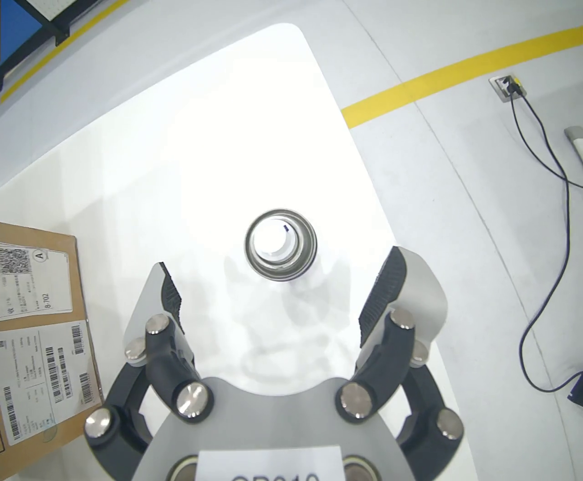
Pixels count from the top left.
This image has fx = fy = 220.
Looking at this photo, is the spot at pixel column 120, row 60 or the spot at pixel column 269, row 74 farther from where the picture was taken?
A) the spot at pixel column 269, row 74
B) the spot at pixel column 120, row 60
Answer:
B)
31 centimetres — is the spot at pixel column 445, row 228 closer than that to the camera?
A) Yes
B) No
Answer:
B)
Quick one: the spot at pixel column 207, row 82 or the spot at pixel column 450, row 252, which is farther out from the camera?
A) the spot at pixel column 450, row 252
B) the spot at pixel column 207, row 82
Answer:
A)
